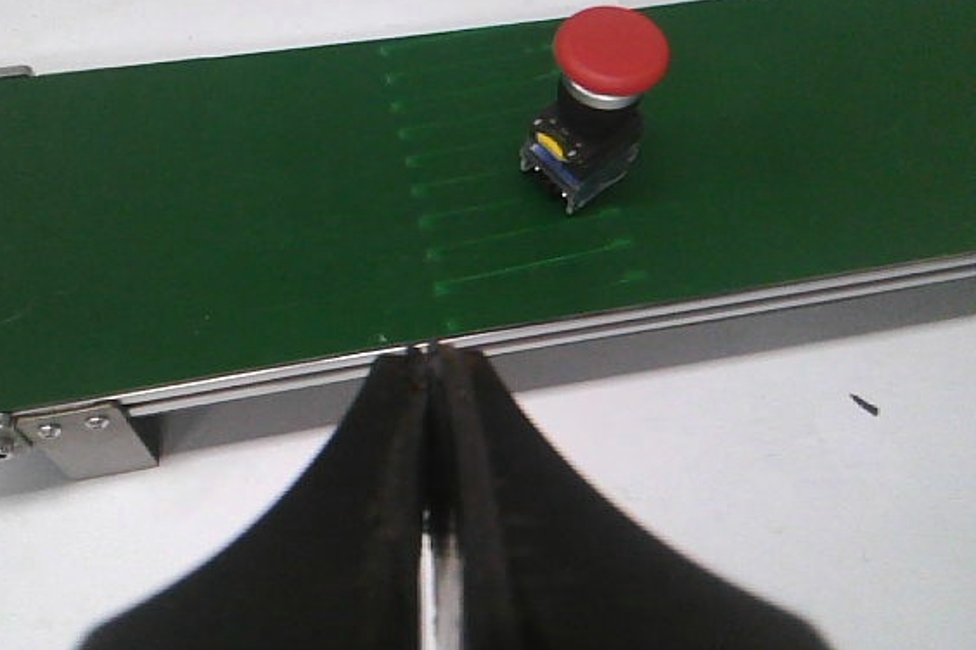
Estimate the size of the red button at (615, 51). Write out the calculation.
True size ≈ 3.7 cm
Endpoints: (554, 51), (668, 51)
Size in the image = 668 - 554 = 114 px
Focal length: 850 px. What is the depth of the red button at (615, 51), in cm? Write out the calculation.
Depth = focal length * true size / size in the image = 850 * 3.7 / 114 = 27.6 cm
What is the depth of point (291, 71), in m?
0.367
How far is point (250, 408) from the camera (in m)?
0.358
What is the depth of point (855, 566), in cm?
33.4
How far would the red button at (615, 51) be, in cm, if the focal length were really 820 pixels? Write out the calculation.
Depth = focal length * true size / size in the image = 820 * 3.7 / 114 = 26.6 cm
